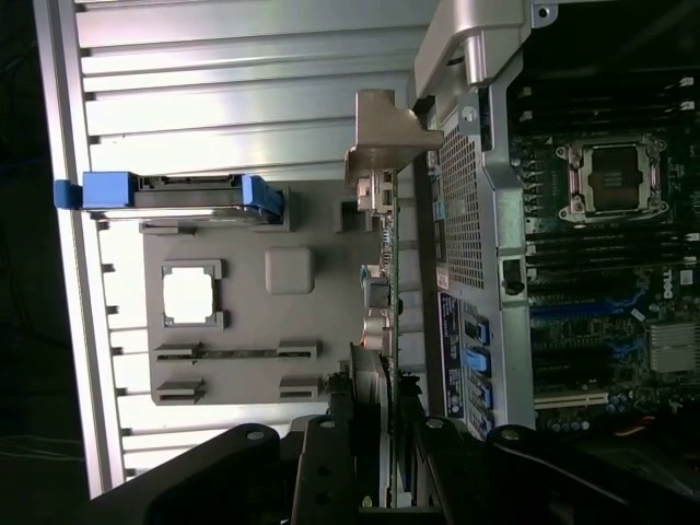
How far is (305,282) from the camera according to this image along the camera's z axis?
0.861ft

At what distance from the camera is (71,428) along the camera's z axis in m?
1.271

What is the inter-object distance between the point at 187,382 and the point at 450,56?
0.348 metres

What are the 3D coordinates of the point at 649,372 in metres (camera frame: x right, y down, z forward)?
(0.281, 0.098, 0.399)

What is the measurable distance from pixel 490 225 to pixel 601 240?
20.6 centimetres

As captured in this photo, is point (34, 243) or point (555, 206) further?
point (34, 243)

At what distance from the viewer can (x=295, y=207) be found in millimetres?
393

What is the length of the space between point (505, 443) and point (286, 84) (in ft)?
1.238

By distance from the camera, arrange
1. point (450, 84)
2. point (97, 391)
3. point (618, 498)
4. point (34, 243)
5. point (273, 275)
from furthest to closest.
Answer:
1. point (34, 243)
2. point (97, 391)
3. point (450, 84)
4. point (273, 275)
5. point (618, 498)

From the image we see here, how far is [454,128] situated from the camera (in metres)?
0.303

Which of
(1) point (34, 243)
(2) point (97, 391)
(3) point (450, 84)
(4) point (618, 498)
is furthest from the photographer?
(1) point (34, 243)

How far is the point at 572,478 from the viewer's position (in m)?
0.085

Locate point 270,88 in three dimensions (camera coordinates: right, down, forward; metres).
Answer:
(-0.072, -0.167, 0.398)

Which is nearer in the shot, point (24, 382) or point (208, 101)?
point (208, 101)

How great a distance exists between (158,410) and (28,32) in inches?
53.28

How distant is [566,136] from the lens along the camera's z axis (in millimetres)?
383

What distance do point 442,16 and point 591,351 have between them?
1.038 feet

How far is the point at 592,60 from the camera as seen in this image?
35.5 cm

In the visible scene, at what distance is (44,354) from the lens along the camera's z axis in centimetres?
125.9

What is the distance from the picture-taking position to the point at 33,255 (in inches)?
49.16

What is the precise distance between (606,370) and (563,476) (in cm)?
37.2

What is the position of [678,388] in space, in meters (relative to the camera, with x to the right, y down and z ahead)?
(0.310, 0.114, 0.401)

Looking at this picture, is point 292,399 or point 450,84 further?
point 292,399
